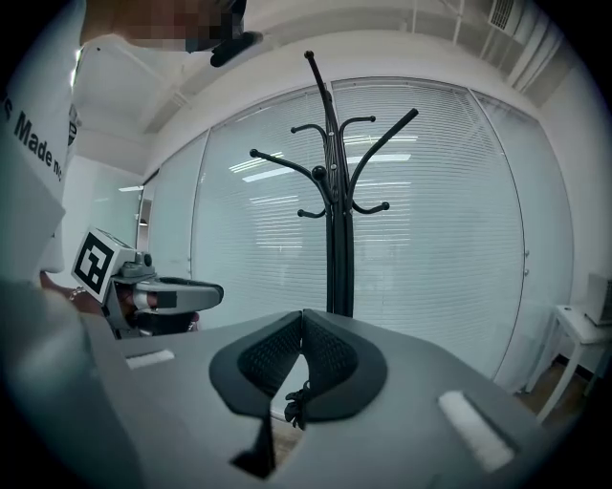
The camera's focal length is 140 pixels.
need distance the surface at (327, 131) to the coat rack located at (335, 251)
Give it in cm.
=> approximately 32 centimeters
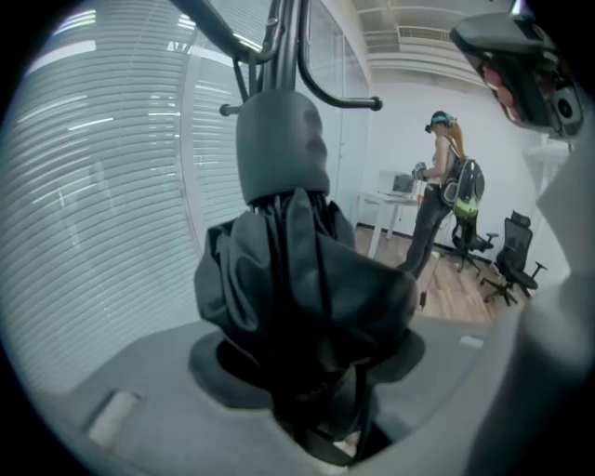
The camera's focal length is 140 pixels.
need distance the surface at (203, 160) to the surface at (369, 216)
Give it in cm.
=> approximately 218 centimeters
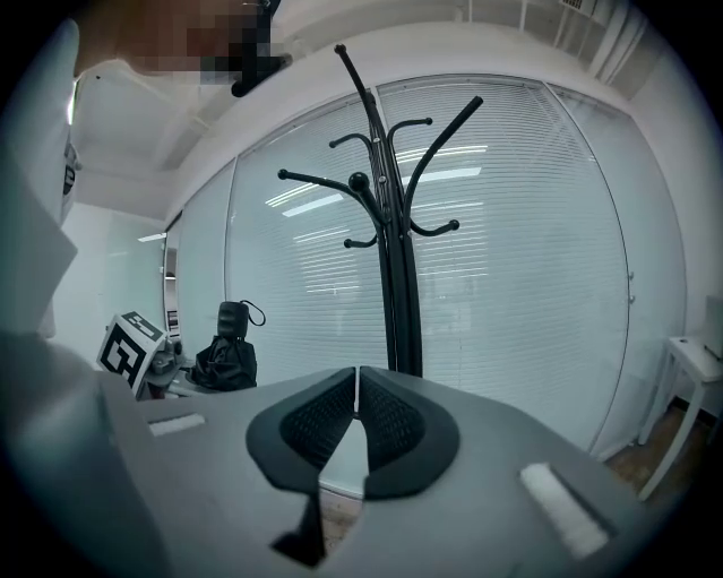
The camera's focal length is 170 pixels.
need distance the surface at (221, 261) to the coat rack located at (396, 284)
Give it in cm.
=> approximately 134 centimeters
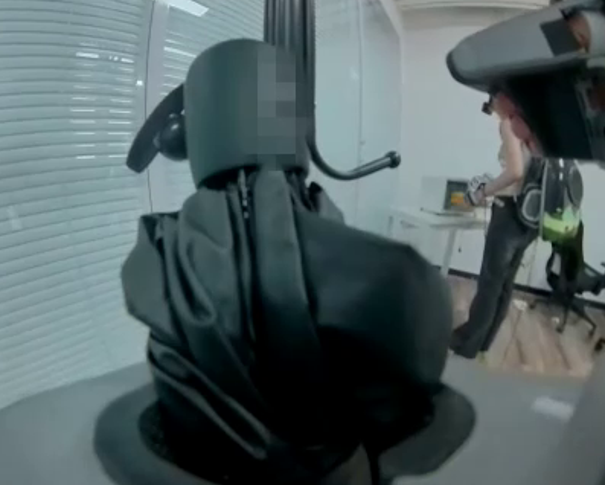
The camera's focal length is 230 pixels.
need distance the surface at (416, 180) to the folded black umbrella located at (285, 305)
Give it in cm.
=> approximately 240 centimeters
